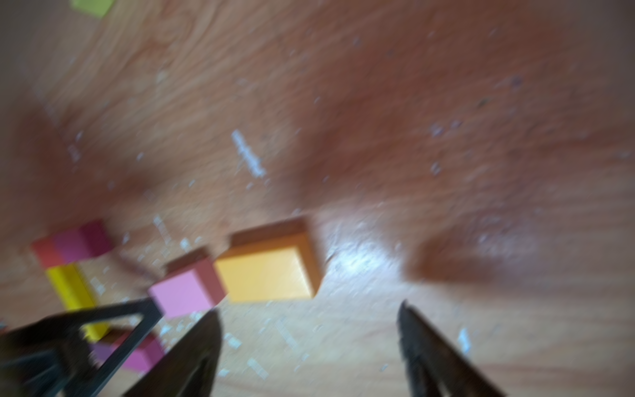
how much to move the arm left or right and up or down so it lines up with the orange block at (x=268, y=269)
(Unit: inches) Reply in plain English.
1.0 in left and 0.0 in up, roughly.
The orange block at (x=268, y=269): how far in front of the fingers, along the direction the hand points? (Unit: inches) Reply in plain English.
Something like 1.2 in.
